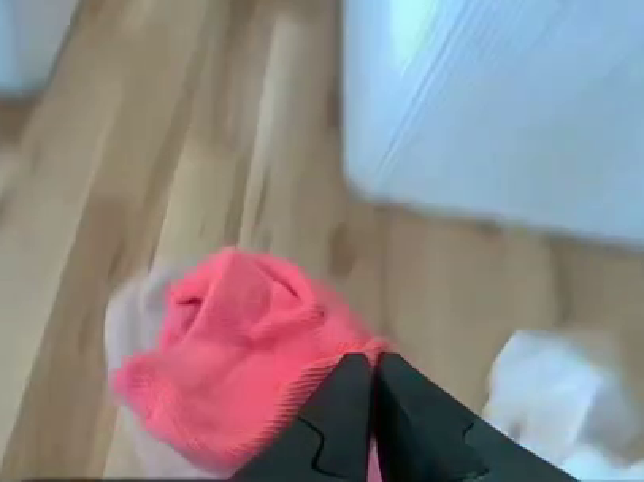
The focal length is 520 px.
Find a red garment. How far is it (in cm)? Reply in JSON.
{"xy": [262, 330], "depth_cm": 12.1}
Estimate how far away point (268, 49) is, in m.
0.378
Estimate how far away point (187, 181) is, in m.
0.313
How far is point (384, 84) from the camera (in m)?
0.267
